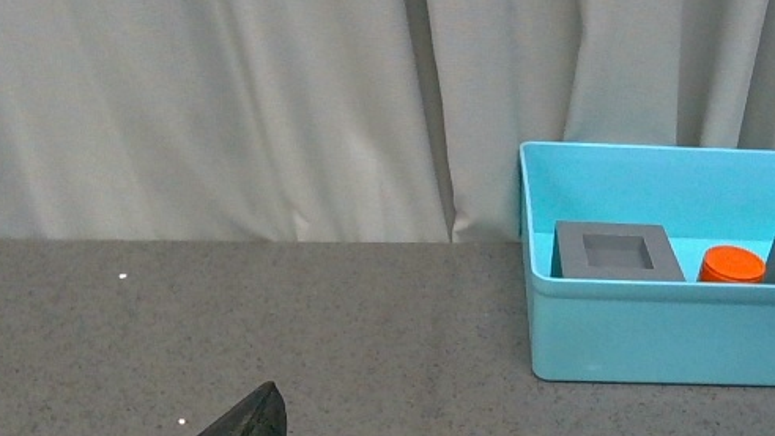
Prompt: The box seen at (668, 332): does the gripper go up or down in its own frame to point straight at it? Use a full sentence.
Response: In the gripper's frame, pointing straight at the box seen at (668, 332) requires the gripper to move down.

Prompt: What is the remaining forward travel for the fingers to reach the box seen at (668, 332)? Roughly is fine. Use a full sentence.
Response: Measured along the approach axis, the fingertips are short of the box seen at (668, 332) by 11 in.

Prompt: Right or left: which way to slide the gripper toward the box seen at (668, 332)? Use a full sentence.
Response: To reach the box seen at (668, 332), the hand has to go right.

